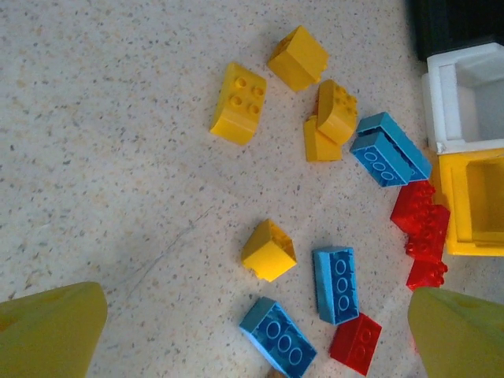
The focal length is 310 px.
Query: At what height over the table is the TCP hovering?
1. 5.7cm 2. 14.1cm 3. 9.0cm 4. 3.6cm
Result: 2
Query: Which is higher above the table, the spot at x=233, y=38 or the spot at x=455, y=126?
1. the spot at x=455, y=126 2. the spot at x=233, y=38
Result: 1
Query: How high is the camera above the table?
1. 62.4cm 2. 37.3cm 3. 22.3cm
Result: 3
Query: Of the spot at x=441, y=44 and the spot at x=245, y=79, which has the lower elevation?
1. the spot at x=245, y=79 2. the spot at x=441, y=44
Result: 1
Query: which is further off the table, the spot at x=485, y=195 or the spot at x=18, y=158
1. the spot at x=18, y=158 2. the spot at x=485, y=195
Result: 2
